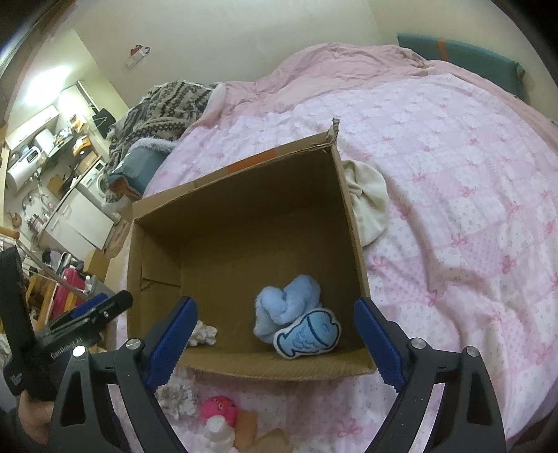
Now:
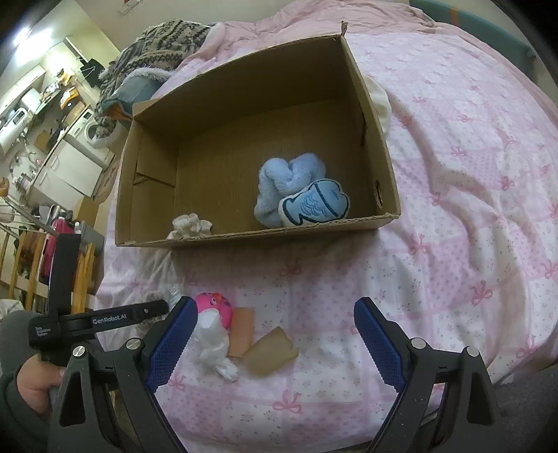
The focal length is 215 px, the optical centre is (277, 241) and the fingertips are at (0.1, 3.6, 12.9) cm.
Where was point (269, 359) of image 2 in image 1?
[268, 450]
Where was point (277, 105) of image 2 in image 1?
[273, 213]
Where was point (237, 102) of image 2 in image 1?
[234, 212]
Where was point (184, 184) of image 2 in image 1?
[189, 284]
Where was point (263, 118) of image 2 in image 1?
[261, 226]
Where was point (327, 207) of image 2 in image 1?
[317, 340]
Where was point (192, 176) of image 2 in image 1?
[196, 279]
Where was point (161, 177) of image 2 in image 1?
[167, 279]
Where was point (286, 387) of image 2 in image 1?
out of view
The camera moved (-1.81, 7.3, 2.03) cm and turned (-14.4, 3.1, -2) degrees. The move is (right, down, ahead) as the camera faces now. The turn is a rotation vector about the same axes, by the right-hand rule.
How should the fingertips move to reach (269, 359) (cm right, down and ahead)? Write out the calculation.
Match in image 1: (268, 450)
Lens distortion: too large to triangulate
Depth: about 17.0 cm
Right of the camera: about -0.7 cm
Down from the camera: about 10.4 cm
Offset = (right, down, depth) - fingertips = (-0.7, 10.4, 17.0) - (0.1, 3.6, 12.9) = (-0.8, 6.8, 4.1) cm
Between the fingers? no
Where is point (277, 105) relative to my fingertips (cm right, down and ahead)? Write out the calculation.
Match in image 1: (273, 213)
Lens distortion: too large to triangulate
Depth: about 24.3 cm
Right of the camera: about 0.0 cm
Down from the camera: about -18.2 cm
Offset = (right, down, depth) - fingertips = (0.0, -18.2, 24.3) - (0.1, 3.6, 12.9) = (-0.1, -21.8, 11.4) cm
Between the fingers? no
